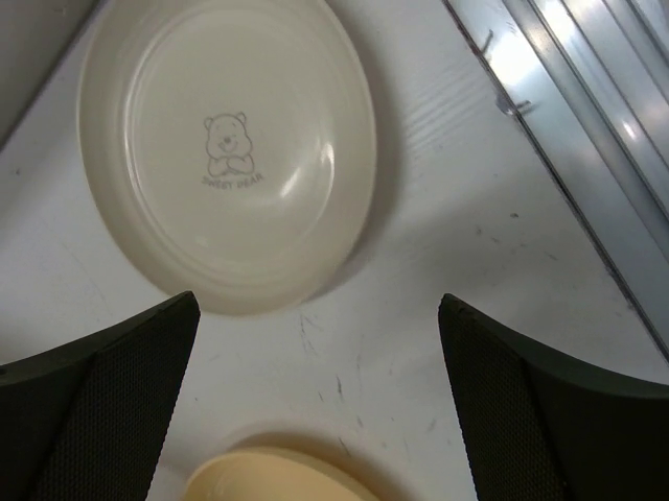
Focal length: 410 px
### What depth does the camera see the spot at pixel (59, 70) at? Answer in centimetres.
approx. 29 cm

### I want to know how far the spot at pixel (463, 207) is from the camera. Answer in centimetres.
approx. 21 cm

### Distance from camera: which is greater, the spot at pixel (211, 312) or the spot at pixel (52, 361)?
the spot at pixel (211, 312)

### Quick one: depth of the spot at pixel (56, 70)? Answer in centimetres.
approx. 29 cm

### Can you tell how far the spot at pixel (378, 265) is from the camera? Answer in centimetres.
approx. 23 cm

### How far does the camera sit from the spot at pixel (239, 479)? Answer in centimetres.
approx. 31 cm

### The spot at pixel (378, 265) to the spot at pixel (59, 70), how far? Answer in centimetres.
approx. 26 cm

